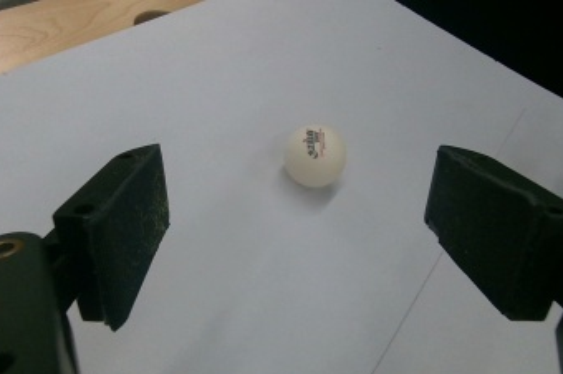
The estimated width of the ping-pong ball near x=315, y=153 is 37 mm.
